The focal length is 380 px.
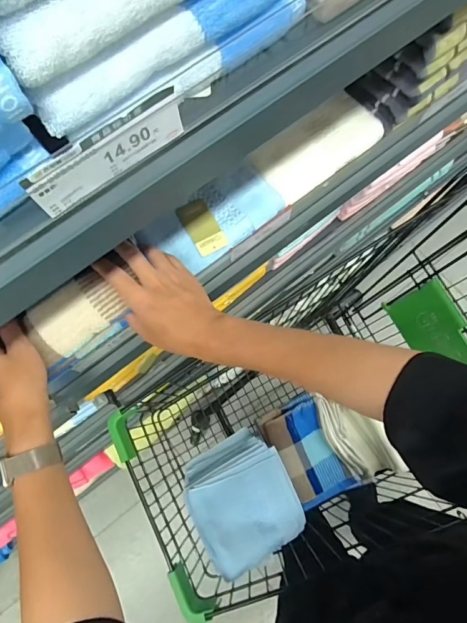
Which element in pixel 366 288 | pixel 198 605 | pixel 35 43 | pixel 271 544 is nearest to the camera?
pixel 35 43

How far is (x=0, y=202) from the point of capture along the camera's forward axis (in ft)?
0.748

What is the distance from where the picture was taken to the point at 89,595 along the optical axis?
0.327 meters

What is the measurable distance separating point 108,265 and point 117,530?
1.259 m

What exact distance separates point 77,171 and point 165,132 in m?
0.059

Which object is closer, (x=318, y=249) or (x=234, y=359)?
(x=234, y=359)

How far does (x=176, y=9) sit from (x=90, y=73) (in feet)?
0.188

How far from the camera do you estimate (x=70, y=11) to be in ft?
0.563

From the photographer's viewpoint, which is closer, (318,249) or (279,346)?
(279,346)

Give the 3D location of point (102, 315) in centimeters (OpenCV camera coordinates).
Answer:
(-14.2, 0.4, 41.6)

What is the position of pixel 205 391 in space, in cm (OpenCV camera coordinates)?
(-7.3, 20.8, 100.5)

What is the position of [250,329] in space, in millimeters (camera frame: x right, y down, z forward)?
(17, 18, 384)

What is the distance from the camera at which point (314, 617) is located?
18.46 inches

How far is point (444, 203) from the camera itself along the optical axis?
71.5 centimetres

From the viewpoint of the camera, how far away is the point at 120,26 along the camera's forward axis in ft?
0.607

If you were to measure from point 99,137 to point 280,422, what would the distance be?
0.781 meters

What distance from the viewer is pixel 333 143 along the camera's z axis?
52.7cm

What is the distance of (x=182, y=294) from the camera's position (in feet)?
1.316

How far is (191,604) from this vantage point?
607 mm

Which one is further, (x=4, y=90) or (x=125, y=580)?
(x=125, y=580)

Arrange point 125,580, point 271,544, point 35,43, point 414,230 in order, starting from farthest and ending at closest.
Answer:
point 125,580, point 414,230, point 271,544, point 35,43

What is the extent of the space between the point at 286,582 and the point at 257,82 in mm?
701

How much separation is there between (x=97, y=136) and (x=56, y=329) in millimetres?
256
